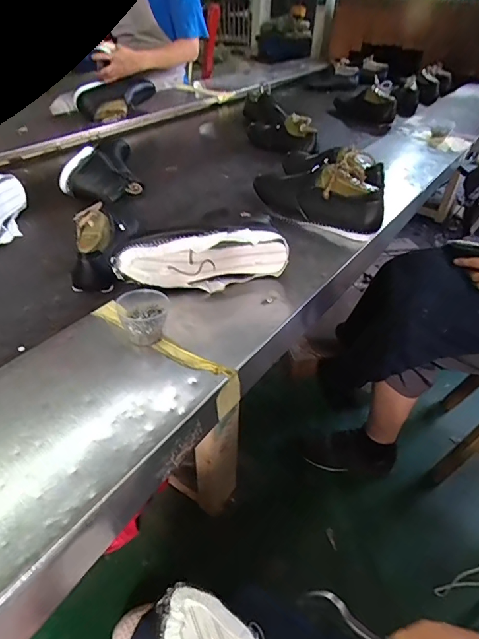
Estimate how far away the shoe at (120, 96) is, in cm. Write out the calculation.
Opposite edges: (74, 104), (156, 91)
Physical size across the view ≈ 26.5 cm
Size in pixels = √((156 - 74)² + (104 - 91)²) = 83 px
Focal length ≈ 420 px
Depth = focal length · physical size / size in pixels = 420 · 26.5 / 83 = 134.1 cm
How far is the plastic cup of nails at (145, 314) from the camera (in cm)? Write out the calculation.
Opposite edges: (142, 288), (142, 346)
Physical size across the view ≈ 7.3 cm
Size in pixels = 346 - 288 = 58 px
Depth = focal length · physical size / size in pixels = 420 · 7.3 / 58 = 52.9 cm
